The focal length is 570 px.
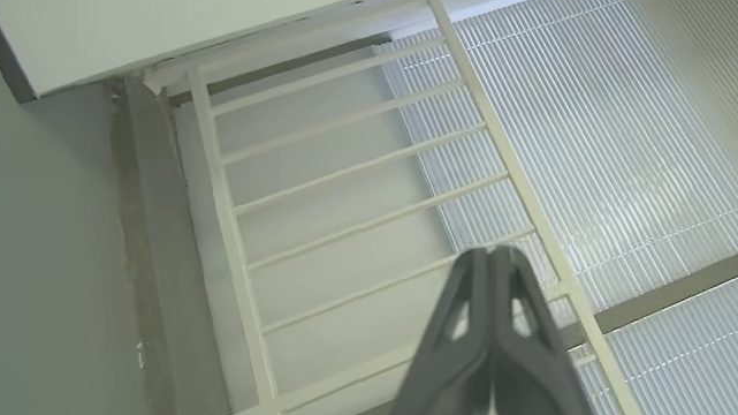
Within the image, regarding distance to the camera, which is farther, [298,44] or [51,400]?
[298,44]

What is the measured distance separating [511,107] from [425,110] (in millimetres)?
215

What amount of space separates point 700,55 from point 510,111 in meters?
0.519

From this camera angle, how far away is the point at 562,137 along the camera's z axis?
1300 millimetres

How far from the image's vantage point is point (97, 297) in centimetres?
121.2

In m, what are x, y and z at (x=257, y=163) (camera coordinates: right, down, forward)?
(-0.254, -0.106, 1.427)

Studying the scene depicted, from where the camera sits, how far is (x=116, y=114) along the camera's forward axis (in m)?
1.419

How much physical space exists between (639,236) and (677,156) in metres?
0.226

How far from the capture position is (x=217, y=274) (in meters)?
1.391

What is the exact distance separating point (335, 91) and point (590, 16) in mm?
692

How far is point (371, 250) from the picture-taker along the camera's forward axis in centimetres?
131.0

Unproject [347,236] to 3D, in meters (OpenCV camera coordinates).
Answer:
(-0.043, 0.067, 1.326)

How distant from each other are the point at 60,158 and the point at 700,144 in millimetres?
1380

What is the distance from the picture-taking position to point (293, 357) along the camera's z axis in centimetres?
127.8

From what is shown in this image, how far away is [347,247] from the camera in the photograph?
4.358 feet

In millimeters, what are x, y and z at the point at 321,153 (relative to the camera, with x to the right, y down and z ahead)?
(-106, -127, 1401)

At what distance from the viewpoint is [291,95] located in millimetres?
1461

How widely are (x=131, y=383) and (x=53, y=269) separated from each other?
0.262 metres

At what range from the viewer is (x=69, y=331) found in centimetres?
110.8
